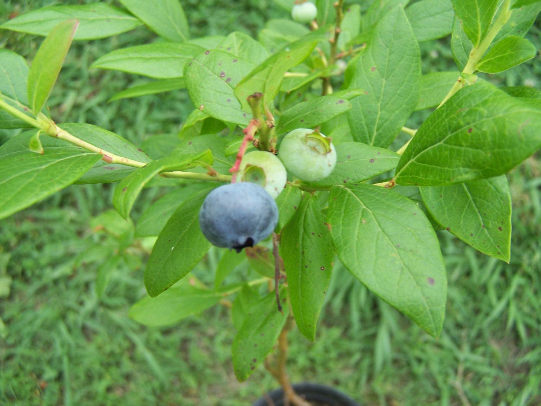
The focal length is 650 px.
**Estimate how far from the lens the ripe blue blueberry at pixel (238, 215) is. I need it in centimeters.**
11.7 centimeters.

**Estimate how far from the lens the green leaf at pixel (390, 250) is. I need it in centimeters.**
12.9 centimeters.

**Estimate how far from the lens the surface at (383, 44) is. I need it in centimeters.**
15.3 centimeters.

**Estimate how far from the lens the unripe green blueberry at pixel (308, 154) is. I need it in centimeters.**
13.1 centimeters.

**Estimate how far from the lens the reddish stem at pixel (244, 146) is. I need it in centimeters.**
11.9 centimeters.

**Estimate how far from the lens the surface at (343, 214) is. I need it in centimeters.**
13.7 centimeters.

